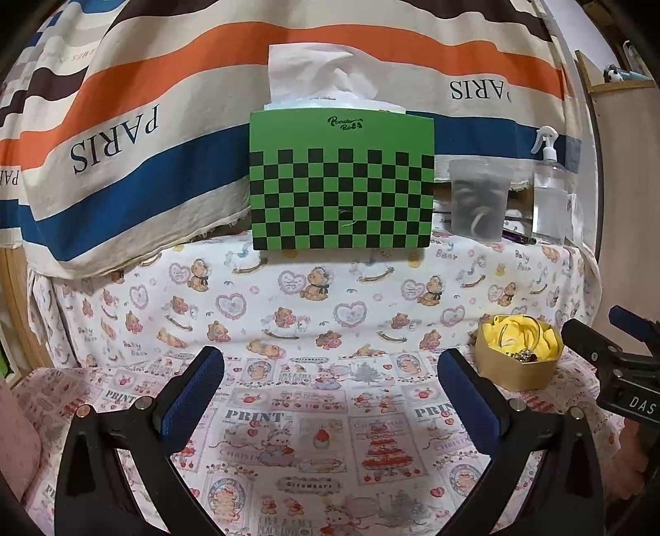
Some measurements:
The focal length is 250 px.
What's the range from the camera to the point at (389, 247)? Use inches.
9.4 in
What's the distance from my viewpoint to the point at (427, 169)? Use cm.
21.3 cm
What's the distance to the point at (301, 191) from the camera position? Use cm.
21.4 cm
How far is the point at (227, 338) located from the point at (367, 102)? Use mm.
312 mm
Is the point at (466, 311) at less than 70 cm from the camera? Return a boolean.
true
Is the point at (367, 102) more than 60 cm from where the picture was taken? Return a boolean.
false
